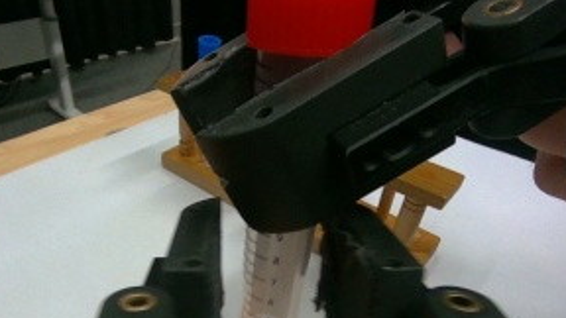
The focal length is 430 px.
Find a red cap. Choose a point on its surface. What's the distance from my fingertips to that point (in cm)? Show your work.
Where the fingertips would meet: pixel (270, 249), depth: about 11.4 cm
Red cap: pixel (311, 18), depth: about 5.8 cm
Ahead = object depth - fingertip depth = 5.8 - 11.4 = -5.6 cm
Right of the fingertips: about 0.1 cm
Down from the fingertips: about -3.5 cm
Total distance = sqrt(ahead^2 + right^2 + down^2) = sqrt((-5.6)^2 + 0.1^2 + (-3.5)^2) = 6.6 cm
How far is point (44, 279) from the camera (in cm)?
29.0
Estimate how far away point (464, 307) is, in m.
0.078
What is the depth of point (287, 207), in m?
0.065
